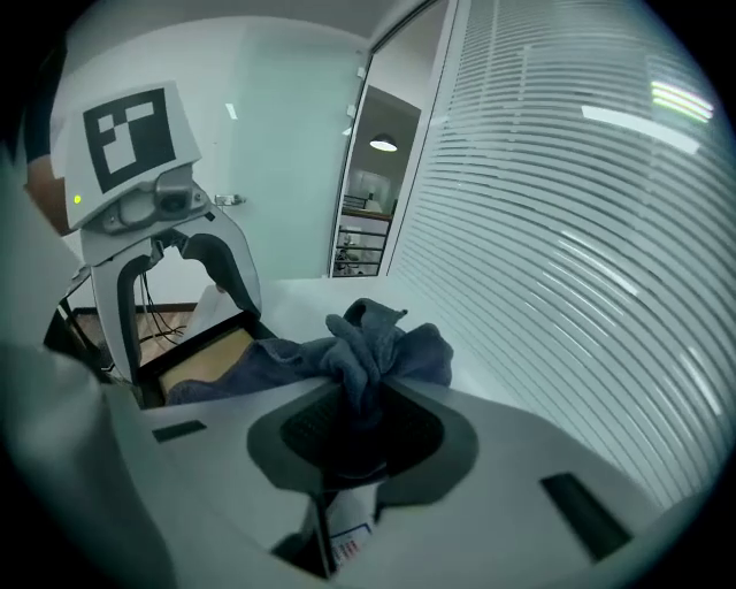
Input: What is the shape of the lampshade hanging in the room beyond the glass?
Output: The hanging lampshade is dome-shaped.
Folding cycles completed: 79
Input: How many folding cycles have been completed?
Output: 79 folding cycles
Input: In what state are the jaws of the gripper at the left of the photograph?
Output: The jaws of the gripper at the left are open.
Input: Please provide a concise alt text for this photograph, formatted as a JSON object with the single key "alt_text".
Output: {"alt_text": "Wrist-camera view of a gripper holding a bunched blue-grey cloth over a white surface, with a second gripper bearing a square black-and-white marker at the left."}
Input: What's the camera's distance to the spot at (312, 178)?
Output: 1099 millimeters
